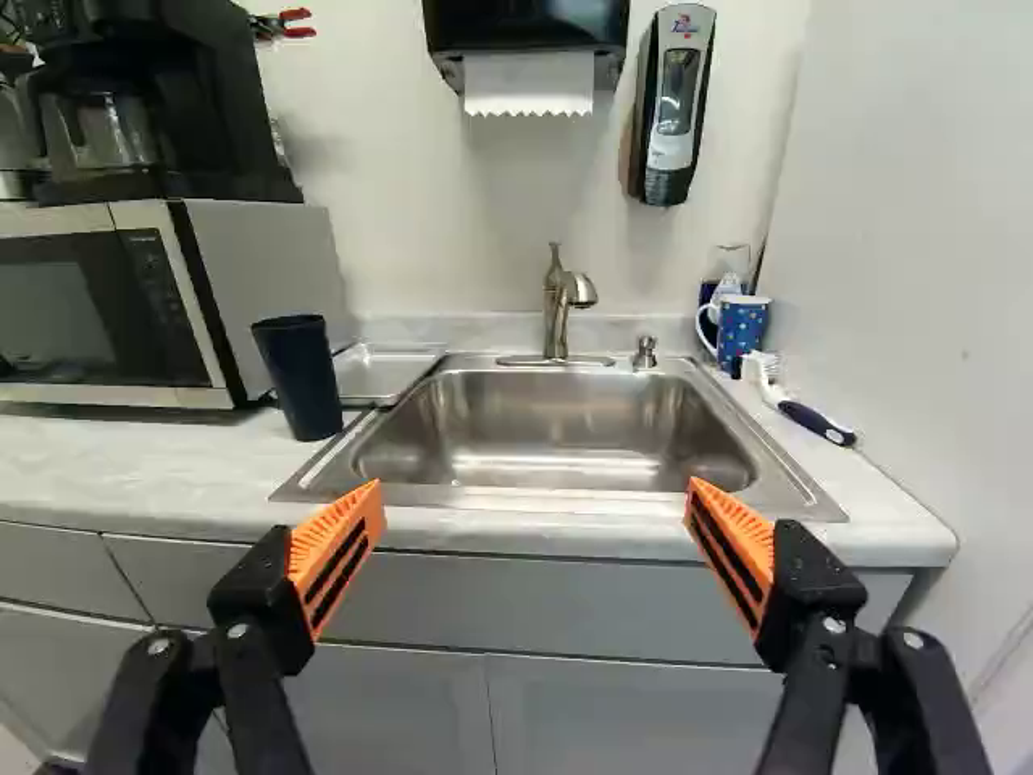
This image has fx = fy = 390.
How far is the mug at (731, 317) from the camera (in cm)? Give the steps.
Actual span ~ 11.8 cm
Edge pixels: (717, 301), (757, 348)
Apparent span = sqrt((757 - 717)**2 + (348 - 301)**2) = 62 px
Depth = focal length * actual span / apparent span = 390 * 11.8 / 62 = 74.2 cm
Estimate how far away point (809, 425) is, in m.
0.56
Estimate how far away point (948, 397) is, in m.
0.38
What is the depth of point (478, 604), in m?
0.43
